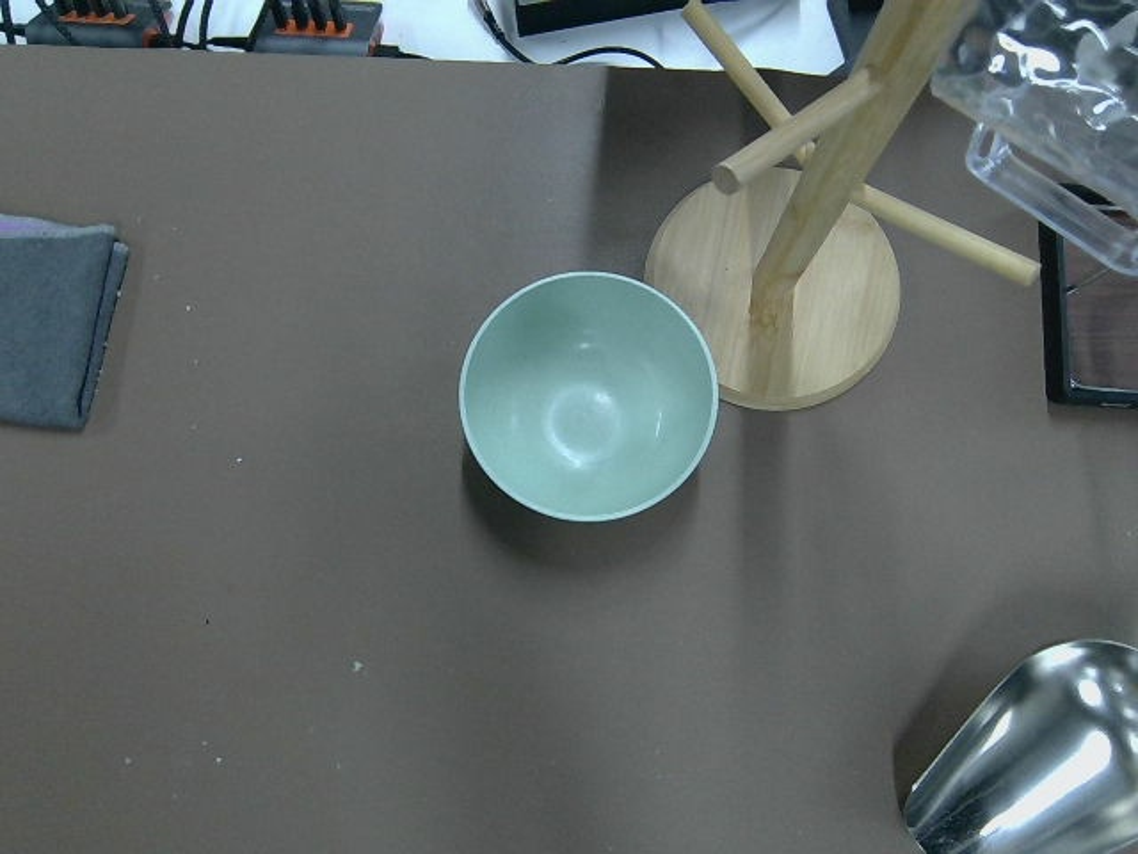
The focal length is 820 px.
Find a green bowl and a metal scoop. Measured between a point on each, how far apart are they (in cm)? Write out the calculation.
Green bowl: at (591, 394), depth ≈ 46.9 cm
Metal scoop: at (1030, 757), depth ≈ 41.4 cm
Gap in the image plane ≈ 28.8 cm
Depth gap = 46.9 - 41.4 = 5.5 cm
Straight-line distance = √(gap in the image plane² + depth gap²) = √(28.8² + 5.5²) = 29.3 cm
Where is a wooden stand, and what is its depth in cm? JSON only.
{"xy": [783, 303], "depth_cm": 47.9}
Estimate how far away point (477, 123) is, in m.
0.52
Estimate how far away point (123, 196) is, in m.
0.52
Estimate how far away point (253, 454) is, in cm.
47.9
